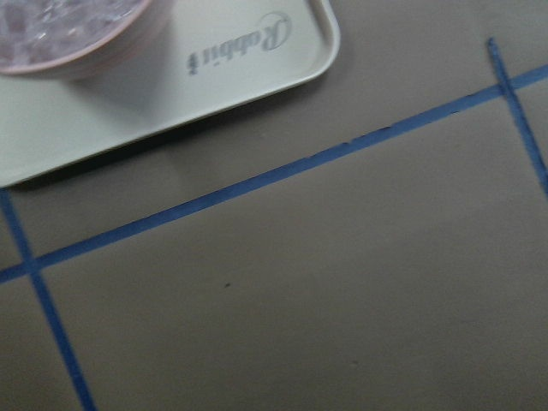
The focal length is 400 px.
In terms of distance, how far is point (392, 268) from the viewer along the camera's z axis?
322 mm

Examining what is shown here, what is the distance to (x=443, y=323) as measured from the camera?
0.324 metres

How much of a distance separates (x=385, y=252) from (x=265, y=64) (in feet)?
0.580

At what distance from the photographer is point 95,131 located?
0.309 metres

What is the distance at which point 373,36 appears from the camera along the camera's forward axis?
313mm

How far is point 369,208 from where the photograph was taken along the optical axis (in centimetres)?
32.0

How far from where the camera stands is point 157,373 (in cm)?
31.9

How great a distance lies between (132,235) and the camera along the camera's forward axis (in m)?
0.316

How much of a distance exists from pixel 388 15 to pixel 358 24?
0.081 feet

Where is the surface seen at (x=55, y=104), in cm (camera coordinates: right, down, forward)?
(-17.0, -8.0, 30.8)

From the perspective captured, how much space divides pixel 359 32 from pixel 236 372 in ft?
0.942

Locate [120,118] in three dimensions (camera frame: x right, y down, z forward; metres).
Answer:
(-0.119, -0.069, 0.309)

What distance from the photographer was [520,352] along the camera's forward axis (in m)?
0.326

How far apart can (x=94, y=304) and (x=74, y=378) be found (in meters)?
0.062

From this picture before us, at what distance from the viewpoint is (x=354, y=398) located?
0.323 m

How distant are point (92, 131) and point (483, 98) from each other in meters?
0.311

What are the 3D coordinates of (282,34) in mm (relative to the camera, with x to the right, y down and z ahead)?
(7, -135, 311)

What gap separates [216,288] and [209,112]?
139 mm
